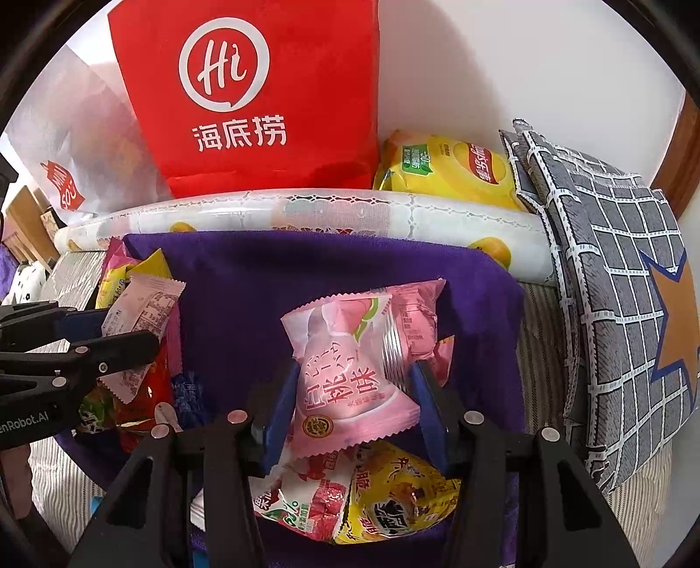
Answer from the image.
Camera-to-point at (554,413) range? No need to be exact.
14 cm
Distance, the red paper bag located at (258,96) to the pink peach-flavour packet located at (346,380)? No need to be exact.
20 cm
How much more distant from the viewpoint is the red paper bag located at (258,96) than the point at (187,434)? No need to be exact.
8 cm
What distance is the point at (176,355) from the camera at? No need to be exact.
15 cm
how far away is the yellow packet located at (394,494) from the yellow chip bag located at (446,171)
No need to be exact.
24 cm
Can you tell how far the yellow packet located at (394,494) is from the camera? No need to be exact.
8 cm
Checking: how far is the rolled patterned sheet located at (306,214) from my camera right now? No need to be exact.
18 cm
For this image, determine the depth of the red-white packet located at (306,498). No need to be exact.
10 cm
